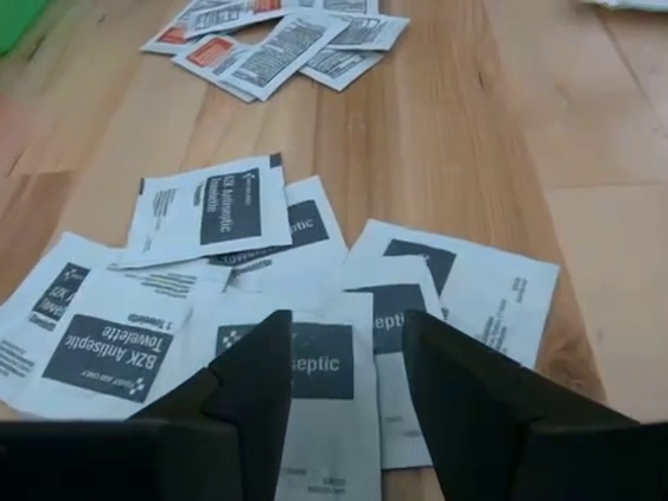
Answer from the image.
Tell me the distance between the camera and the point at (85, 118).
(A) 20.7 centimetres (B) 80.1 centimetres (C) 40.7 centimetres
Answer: A
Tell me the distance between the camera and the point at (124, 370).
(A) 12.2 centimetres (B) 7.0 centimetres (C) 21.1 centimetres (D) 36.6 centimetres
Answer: A
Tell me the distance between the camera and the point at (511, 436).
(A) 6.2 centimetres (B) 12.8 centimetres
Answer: A
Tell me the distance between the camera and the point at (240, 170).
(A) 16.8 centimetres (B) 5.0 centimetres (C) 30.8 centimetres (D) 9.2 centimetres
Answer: A
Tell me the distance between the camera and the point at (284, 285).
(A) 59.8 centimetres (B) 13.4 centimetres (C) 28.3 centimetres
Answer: B
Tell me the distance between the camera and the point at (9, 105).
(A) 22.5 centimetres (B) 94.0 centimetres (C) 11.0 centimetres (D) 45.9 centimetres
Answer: A
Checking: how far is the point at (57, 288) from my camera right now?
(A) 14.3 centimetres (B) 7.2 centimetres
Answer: A
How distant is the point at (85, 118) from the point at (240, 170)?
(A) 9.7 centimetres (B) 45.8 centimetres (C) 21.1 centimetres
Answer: A
